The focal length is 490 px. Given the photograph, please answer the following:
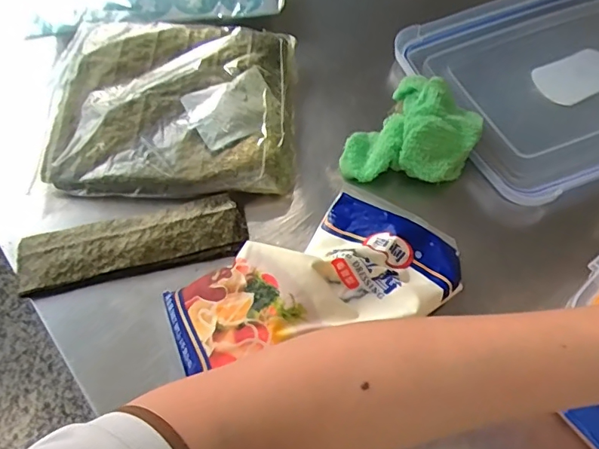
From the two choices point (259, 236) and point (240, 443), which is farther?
point (259, 236)

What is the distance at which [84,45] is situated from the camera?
51.8cm

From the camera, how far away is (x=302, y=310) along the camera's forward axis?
1.131ft

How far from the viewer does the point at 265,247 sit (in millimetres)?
372

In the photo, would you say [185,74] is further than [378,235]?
Yes

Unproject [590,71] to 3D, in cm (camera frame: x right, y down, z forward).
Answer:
(31.7, -16.6, 53.1)

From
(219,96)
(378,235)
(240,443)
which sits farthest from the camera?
(219,96)

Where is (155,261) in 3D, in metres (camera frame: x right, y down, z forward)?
(-0.125, 0.032, 0.420)

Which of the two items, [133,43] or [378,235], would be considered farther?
[133,43]

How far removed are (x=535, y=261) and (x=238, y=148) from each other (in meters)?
0.286

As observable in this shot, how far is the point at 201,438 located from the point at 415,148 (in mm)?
316

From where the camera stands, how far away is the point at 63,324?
1.309ft

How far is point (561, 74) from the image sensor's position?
0.528 metres

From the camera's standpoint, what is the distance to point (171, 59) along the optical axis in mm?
521

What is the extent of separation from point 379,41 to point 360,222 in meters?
0.344

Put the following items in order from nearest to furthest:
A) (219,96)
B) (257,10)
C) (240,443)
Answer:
(240,443)
(219,96)
(257,10)

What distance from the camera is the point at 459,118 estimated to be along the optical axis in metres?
0.449

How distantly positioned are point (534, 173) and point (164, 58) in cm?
39.3

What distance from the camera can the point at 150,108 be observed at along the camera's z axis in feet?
1.586

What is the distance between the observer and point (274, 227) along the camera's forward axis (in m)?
0.438

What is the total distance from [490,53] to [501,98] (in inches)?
2.07

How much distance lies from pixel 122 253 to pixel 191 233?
0.206 ft

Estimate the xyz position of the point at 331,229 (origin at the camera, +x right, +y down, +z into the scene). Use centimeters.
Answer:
(2.8, 0.4, 43.0)
